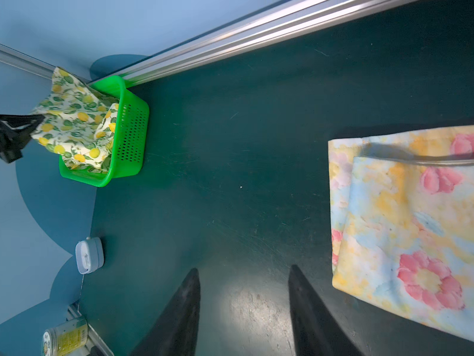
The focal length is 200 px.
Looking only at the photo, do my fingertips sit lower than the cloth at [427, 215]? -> Yes
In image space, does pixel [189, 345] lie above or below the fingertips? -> Below
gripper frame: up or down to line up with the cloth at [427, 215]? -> Down
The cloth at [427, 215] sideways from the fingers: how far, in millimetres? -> Right 199 millimetres
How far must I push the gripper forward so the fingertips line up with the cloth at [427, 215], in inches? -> 4.2 inches
